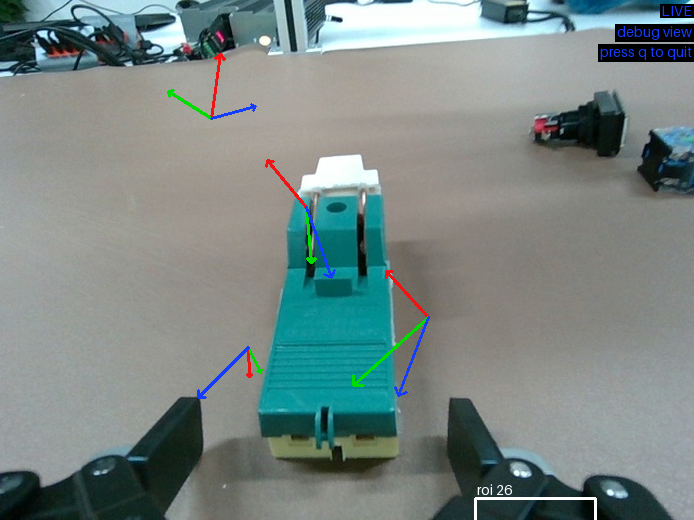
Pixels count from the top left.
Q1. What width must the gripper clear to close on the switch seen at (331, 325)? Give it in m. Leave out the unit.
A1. 0.044

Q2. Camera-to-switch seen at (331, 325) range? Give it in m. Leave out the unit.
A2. 0.154

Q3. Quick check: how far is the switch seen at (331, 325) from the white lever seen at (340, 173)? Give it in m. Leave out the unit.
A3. 0.086

